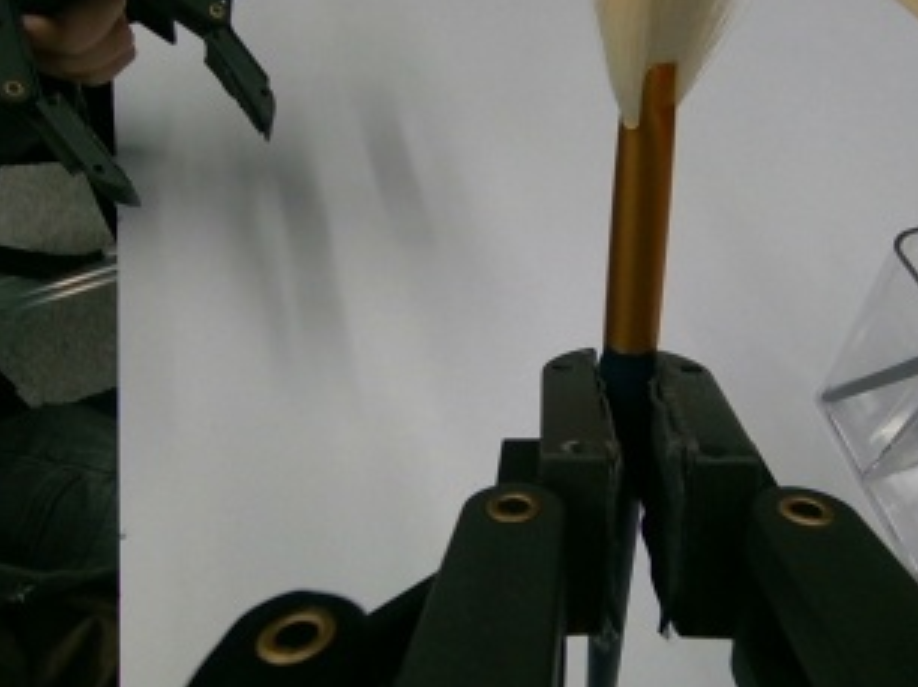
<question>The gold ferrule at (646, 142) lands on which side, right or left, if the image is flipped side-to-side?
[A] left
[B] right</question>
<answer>A</answer>
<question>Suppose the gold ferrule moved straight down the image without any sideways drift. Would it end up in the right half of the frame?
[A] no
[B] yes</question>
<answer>B</answer>
